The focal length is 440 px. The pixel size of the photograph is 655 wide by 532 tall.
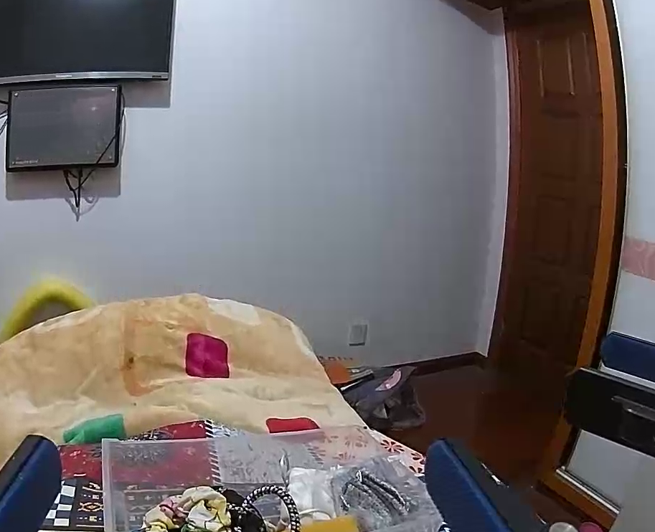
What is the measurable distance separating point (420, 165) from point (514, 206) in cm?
61.4

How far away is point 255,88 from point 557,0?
1.679 m

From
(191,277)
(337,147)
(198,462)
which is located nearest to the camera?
(198,462)

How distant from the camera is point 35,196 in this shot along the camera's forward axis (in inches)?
49.46

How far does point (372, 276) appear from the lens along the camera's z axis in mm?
1991

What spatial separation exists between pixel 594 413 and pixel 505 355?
7.739ft

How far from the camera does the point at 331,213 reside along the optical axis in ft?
6.009

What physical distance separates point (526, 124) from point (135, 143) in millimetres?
1901

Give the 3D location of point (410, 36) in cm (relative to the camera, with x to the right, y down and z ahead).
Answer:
(43.6, -109.8, 190.0)

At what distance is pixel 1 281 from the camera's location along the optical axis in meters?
1.232

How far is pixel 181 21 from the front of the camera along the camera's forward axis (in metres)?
1.403

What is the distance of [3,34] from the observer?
3.380 ft

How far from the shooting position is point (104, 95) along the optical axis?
4.114ft

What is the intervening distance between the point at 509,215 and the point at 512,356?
745 mm

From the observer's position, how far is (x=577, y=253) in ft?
6.034

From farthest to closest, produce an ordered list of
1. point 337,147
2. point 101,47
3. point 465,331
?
1. point 465,331
2. point 337,147
3. point 101,47

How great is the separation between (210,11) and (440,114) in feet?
3.808

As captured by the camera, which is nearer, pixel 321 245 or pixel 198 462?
pixel 198 462

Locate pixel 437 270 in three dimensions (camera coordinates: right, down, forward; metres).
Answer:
(0.559, 0.015, 2.182)

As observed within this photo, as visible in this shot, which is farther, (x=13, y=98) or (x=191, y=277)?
(x=191, y=277)

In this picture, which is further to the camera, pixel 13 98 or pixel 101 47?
pixel 101 47

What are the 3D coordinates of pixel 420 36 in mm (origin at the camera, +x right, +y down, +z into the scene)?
(493, -1122, 1927)

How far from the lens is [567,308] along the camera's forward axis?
1880 mm
